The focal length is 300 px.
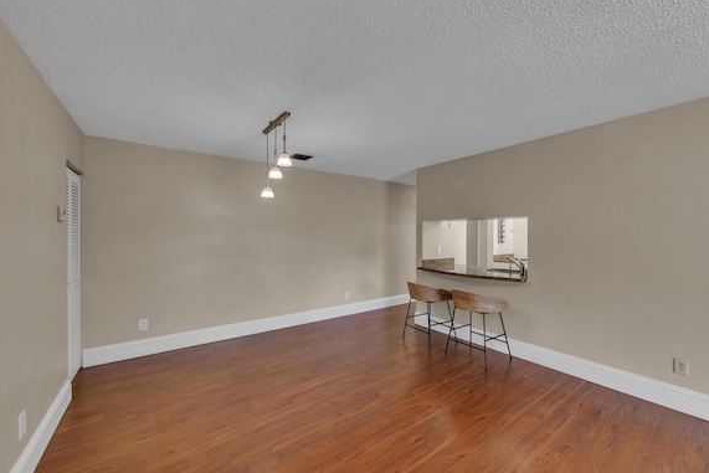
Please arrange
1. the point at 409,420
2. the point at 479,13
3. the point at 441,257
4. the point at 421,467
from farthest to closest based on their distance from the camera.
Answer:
the point at 441,257 > the point at 409,420 > the point at 421,467 > the point at 479,13

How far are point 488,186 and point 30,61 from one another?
4346 millimetres

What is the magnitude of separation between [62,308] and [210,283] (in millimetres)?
1657

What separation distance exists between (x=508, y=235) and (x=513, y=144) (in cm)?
246

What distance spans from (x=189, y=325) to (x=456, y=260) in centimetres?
503

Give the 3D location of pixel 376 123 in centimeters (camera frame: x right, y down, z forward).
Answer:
(23, -113, 299)

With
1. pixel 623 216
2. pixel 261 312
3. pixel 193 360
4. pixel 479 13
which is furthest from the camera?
pixel 261 312

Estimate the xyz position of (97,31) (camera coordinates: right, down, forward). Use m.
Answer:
(-1.42, -1.13, 1.66)

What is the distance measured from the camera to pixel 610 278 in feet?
9.45

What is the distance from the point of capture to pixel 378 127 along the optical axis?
10.1 feet

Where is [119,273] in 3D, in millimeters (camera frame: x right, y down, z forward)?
(-2750, 439, 3464)

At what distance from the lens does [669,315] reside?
2.55 metres

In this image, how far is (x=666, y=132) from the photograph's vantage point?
2.59 m

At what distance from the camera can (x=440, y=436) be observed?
7.00ft

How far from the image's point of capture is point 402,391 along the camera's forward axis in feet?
9.06

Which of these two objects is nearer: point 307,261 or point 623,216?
point 623,216

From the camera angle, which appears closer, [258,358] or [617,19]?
[617,19]

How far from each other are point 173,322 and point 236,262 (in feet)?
3.51

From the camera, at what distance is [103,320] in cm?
337

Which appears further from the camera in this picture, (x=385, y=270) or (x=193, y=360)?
(x=385, y=270)

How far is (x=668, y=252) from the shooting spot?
257cm

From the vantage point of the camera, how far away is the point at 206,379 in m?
3.02

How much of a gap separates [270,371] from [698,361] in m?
3.86
